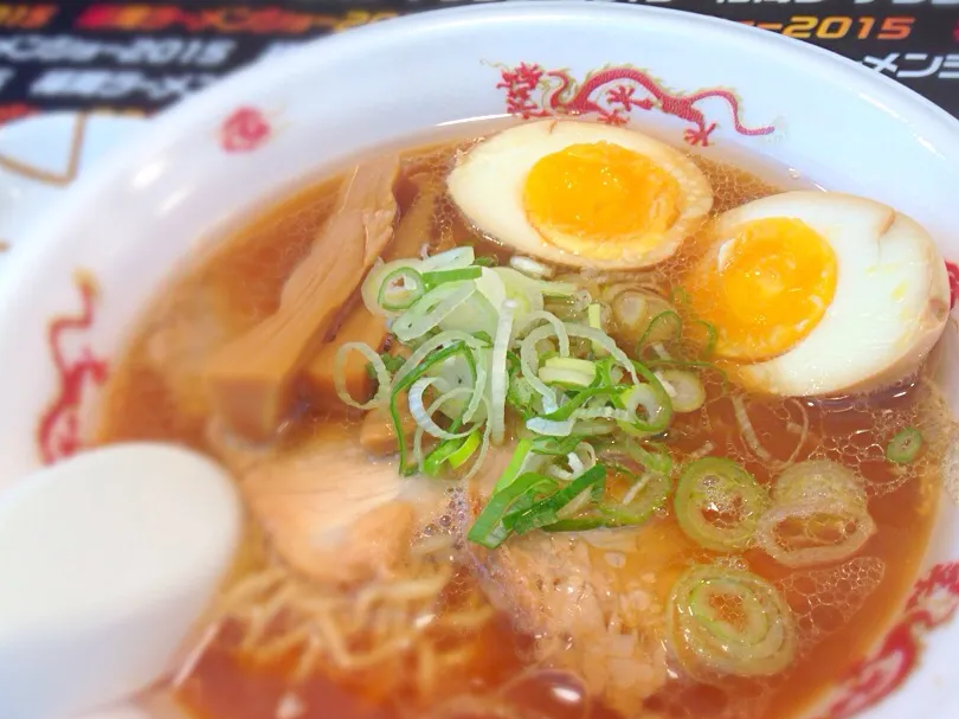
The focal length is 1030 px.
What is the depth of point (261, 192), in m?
0.231
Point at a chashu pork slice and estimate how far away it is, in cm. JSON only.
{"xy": [590, 605], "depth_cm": 17.8}
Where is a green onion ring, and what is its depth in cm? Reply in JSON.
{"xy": [726, 633], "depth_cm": 17.4}
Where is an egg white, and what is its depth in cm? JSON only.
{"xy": [540, 139], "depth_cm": 22.6}
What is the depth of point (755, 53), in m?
0.217
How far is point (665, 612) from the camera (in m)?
0.177
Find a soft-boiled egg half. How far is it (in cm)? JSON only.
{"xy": [580, 193], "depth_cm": 21.8}
